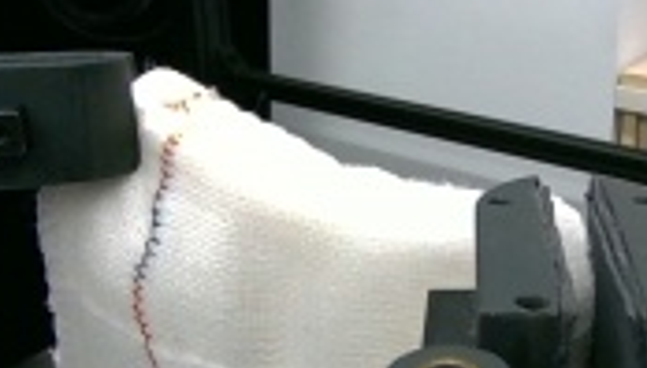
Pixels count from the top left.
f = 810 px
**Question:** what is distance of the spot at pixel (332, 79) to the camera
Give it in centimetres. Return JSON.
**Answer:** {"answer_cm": 177.4}

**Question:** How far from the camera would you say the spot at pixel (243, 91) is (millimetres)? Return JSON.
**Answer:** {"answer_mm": 1556}

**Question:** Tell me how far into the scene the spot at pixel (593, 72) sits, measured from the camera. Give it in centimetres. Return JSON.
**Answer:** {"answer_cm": 133.6}

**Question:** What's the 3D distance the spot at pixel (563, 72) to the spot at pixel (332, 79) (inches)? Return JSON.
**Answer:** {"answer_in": 22.1}

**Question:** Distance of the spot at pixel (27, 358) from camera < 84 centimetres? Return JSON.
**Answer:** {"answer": false}

